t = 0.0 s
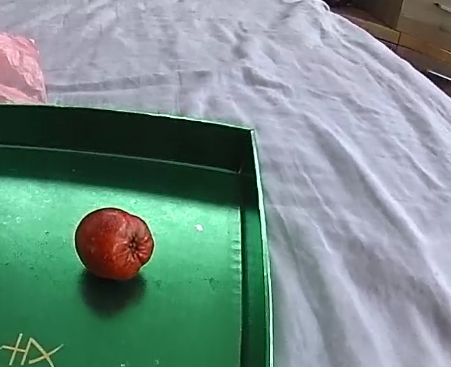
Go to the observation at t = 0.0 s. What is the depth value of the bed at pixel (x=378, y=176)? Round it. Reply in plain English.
I'd estimate 12 in.
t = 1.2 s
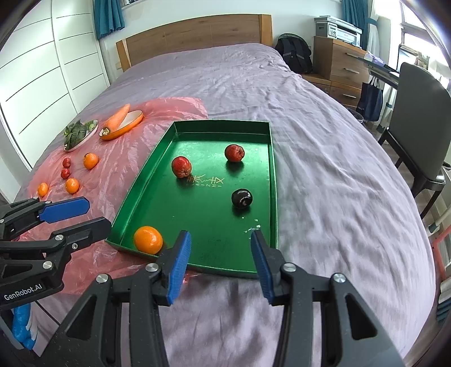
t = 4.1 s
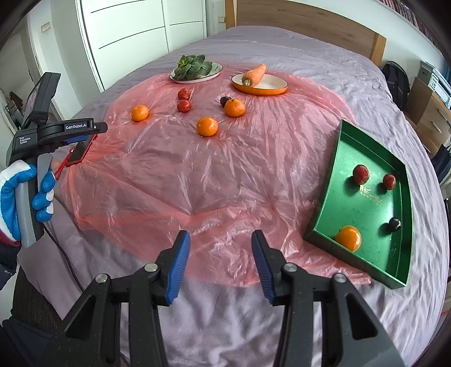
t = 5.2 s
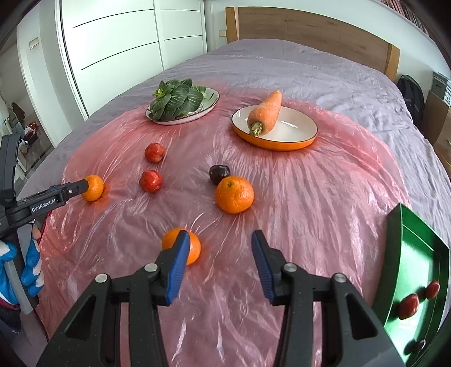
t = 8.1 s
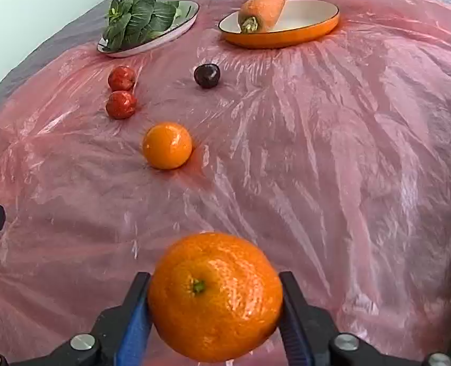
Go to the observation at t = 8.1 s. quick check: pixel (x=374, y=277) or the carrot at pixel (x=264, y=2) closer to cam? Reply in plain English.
That's pixel (x=374, y=277).
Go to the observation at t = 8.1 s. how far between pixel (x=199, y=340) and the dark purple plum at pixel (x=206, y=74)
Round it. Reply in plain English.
Somewhere around 11 in.
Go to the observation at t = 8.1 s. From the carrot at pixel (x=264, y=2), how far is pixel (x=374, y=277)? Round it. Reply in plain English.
roughly 15 in
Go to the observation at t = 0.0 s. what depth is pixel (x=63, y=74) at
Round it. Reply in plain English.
14 in from the camera.
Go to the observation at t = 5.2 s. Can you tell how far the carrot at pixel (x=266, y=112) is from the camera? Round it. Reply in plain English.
It's 11 in away.
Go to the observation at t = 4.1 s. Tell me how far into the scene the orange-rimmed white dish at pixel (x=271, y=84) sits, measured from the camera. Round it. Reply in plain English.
Its depth is about 18 in.
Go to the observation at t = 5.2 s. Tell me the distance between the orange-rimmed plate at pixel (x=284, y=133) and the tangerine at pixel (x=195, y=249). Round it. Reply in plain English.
I get 10 in.
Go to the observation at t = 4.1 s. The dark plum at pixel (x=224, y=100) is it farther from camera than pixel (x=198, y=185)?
yes
